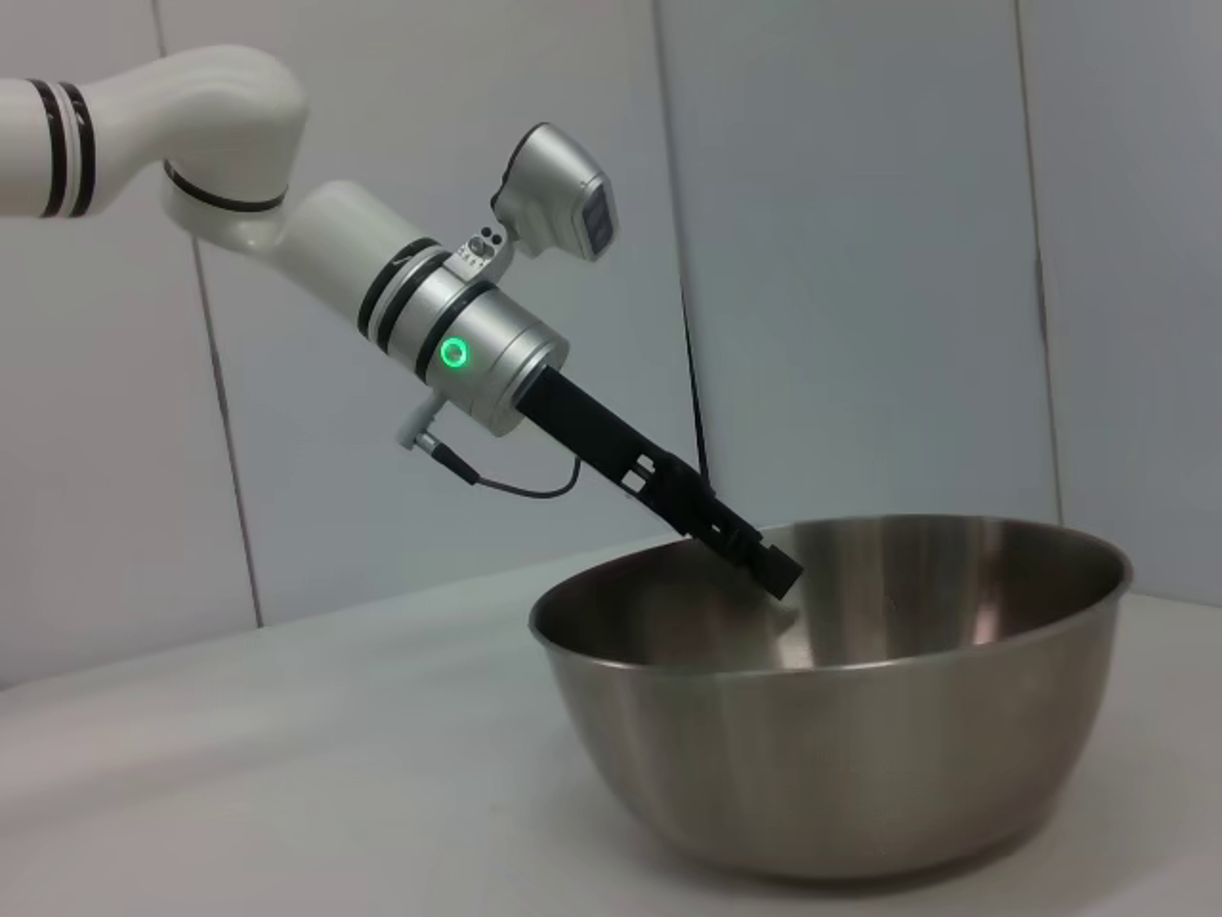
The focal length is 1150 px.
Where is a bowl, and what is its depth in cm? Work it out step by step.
Pixel: (860, 744)
Edge pixels: (571, 715), (1105, 684)
Span in pixels = √((1105 - 571)² + (715 - 684)²) = 535 px
True span ≈ 17.5 cm
Depth = focal length × true span / span in pixels = 1150 × 17.5 / 535 = 37.6 cm
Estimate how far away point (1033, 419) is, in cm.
68.3
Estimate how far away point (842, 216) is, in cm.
78.6
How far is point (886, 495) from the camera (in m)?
0.81
